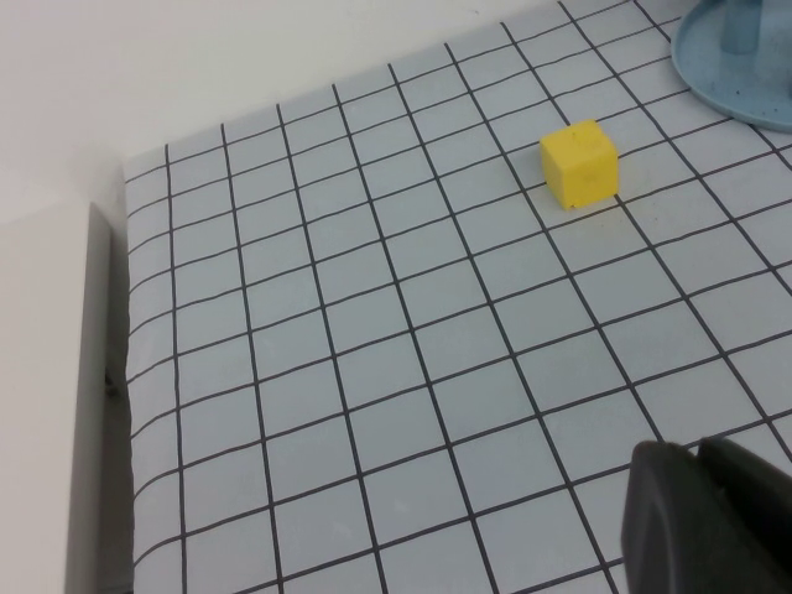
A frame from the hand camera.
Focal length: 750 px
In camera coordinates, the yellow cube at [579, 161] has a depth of 452 mm.
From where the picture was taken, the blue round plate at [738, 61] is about 530 mm away.
